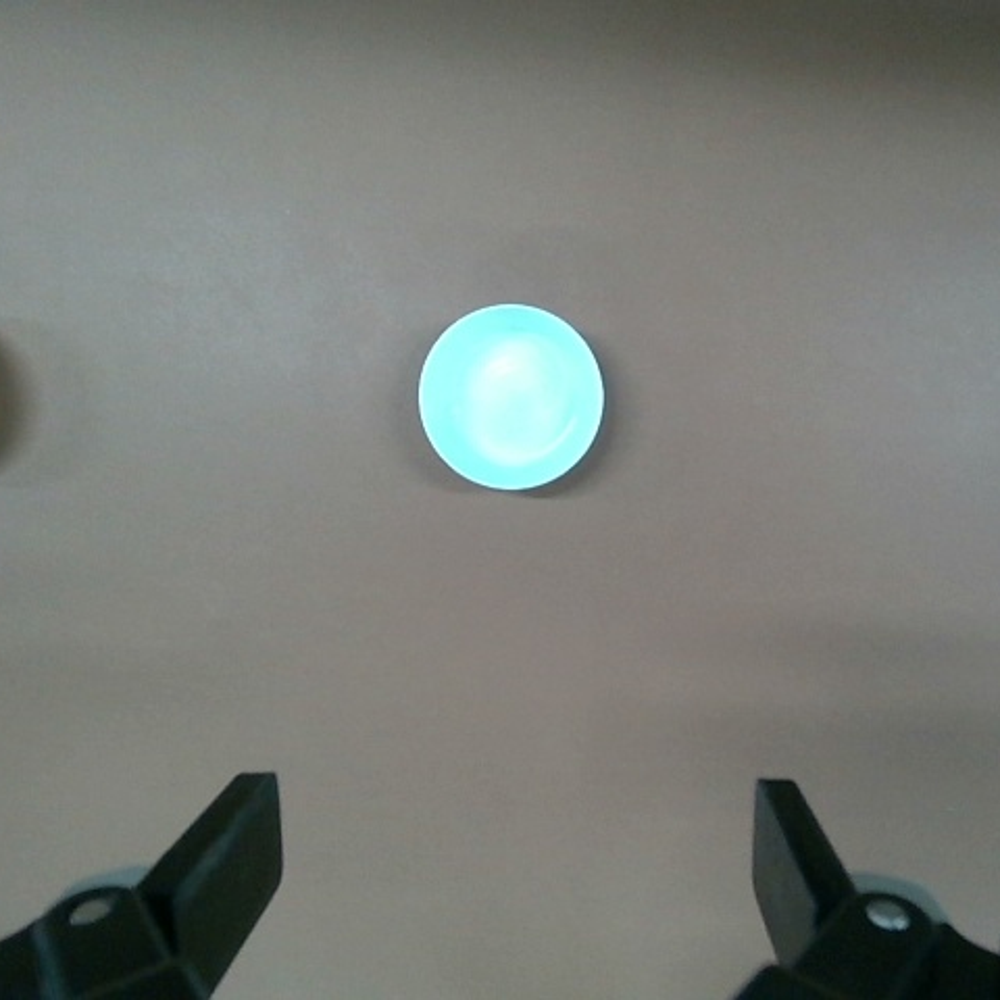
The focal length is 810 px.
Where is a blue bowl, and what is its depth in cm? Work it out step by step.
Location: (511, 398)
Edges: (445, 331), (578, 463)
Size in pixels = sqrt((578 - 445)^2 + (463 - 331)^2) = 187 px
Actual size ≈ 12.5 cm
Depth = focal length * actual size / size in pixels = 810 * 12.5 / 187 = 54.1 cm
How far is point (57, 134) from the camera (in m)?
0.56
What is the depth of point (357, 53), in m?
0.55
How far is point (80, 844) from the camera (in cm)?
59.7
